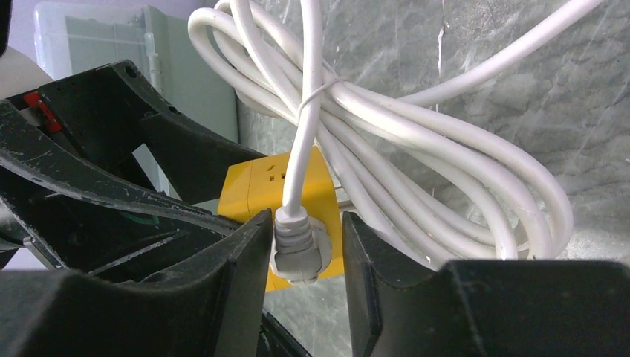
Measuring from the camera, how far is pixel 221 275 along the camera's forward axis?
76 millimetres

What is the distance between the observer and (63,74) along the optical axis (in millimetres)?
338

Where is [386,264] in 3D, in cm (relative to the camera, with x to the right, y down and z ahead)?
(1.7, 2.3, 8.4)

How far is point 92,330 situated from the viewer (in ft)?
0.12

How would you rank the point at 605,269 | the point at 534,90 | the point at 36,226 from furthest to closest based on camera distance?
the point at 534,90
the point at 36,226
the point at 605,269

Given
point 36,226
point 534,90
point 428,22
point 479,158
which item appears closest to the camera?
point 479,158

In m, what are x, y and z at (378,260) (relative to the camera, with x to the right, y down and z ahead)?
(0.015, 0.022, 0.086)

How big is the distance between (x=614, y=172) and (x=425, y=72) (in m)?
0.11

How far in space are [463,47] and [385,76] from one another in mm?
61

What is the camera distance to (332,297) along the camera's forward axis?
31.7 centimetres

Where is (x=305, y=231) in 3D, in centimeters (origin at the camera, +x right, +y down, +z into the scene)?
(-0.6, 2.2, 13.2)

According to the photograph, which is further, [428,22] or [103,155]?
[428,22]

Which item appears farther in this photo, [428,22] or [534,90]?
[428,22]

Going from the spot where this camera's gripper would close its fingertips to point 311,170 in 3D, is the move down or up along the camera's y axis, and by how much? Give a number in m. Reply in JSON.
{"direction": "up", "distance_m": 0.022}

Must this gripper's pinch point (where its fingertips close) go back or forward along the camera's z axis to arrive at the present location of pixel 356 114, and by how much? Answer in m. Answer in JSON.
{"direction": "back", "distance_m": 0.028}

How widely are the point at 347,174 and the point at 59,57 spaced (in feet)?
1.22

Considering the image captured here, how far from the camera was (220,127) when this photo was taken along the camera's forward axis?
0.44 metres

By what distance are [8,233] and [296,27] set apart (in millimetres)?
273

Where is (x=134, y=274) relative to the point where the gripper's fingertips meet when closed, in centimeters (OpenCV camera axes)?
(-8.6, 2.9, 0.8)

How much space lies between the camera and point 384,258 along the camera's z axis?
8.8cm

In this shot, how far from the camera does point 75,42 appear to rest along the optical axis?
13.40 inches

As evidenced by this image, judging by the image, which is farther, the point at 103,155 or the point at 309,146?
the point at 103,155

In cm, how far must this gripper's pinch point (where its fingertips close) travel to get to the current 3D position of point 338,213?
1.5

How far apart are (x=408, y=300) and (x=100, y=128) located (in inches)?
7.62

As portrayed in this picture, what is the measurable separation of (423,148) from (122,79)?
17.5 cm

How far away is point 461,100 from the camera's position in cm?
18.8

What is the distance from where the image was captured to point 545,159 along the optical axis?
0.15 m
